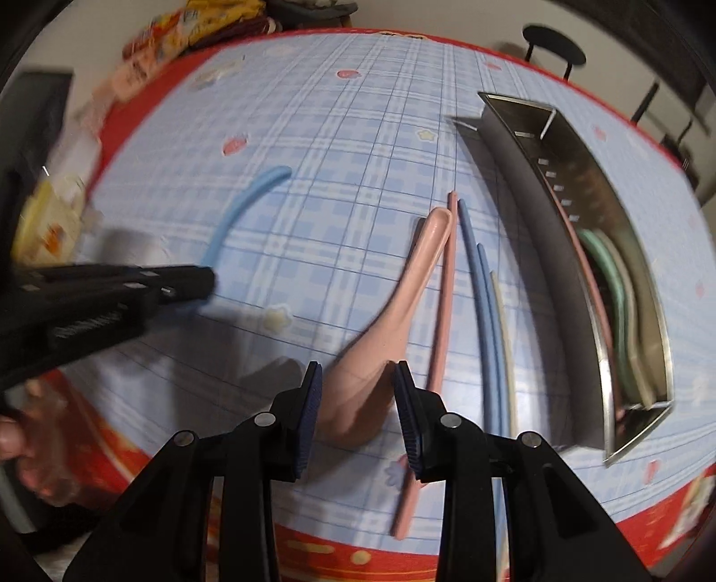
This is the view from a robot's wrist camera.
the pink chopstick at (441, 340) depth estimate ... 6 inches
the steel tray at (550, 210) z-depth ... 5 inches
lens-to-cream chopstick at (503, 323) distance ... 6 inches
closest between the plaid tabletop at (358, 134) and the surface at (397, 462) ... the surface at (397, 462)
